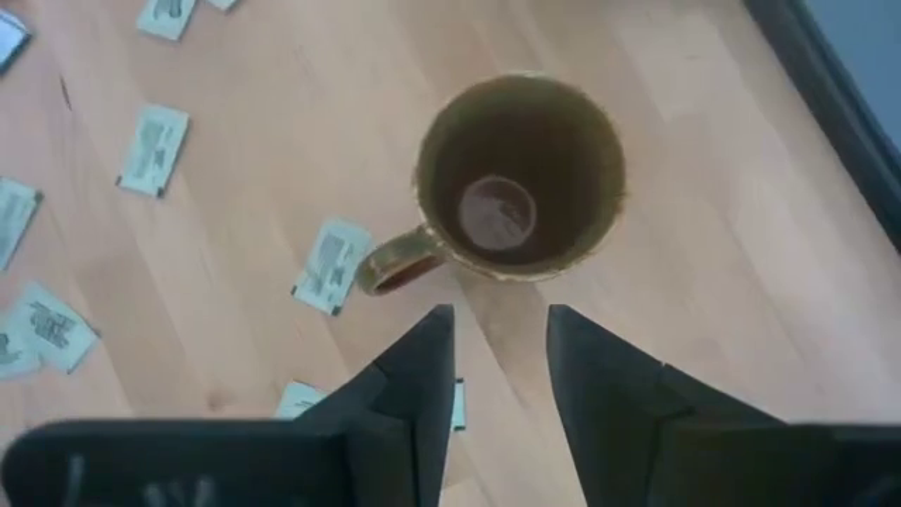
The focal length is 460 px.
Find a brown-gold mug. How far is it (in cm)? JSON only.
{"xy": [521, 168], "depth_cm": 29.2}
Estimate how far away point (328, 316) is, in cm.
31.3
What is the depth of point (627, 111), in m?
0.329
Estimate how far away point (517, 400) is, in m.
0.308
